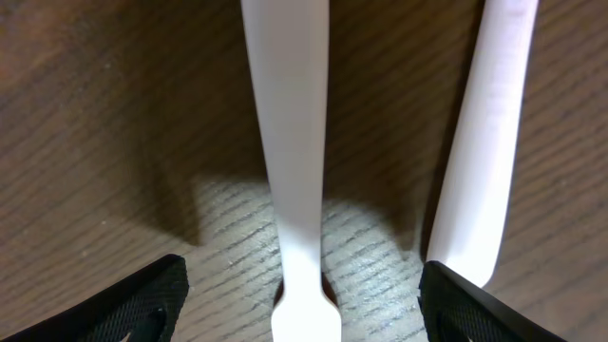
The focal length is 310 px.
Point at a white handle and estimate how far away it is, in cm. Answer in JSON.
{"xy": [473, 199], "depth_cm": 9.7}
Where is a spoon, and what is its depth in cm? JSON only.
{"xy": [286, 23], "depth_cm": 8.3}
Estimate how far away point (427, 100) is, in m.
0.09
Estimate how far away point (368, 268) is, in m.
0.11
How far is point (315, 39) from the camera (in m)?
0.08
